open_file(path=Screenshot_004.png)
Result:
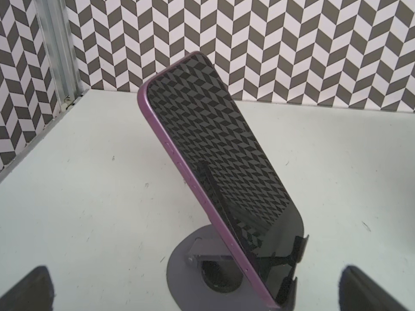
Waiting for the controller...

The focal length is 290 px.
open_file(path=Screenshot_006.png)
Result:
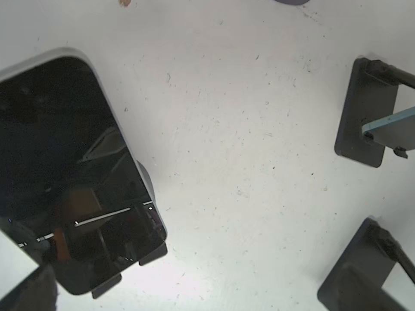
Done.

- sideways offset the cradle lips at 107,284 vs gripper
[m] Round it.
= left: 0.05
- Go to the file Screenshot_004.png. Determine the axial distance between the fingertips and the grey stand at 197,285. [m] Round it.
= 0.08
